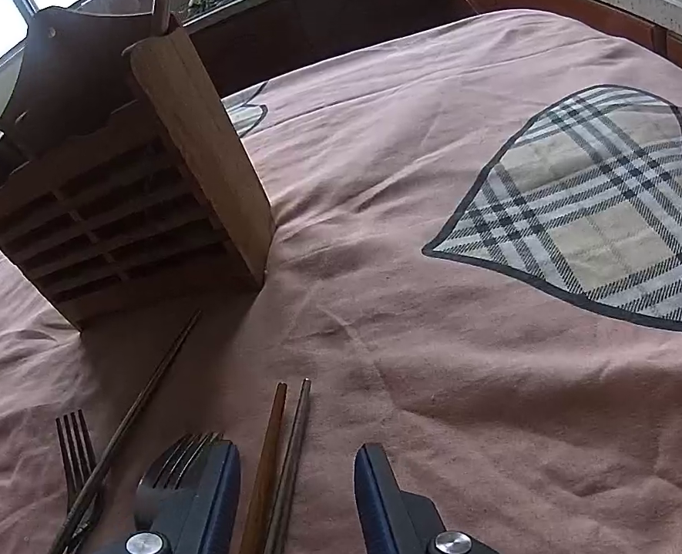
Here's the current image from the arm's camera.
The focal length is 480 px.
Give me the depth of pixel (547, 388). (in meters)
It's roughly 0.150 meters from the lens.
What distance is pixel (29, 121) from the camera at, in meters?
0.185 meters or so.
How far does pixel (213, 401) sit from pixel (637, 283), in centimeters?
I'd say 18.6 centimeters.
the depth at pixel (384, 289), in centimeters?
It's 21.4 centimeters away.
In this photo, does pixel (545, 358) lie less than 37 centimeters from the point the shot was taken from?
Yes
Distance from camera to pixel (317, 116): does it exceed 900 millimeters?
No
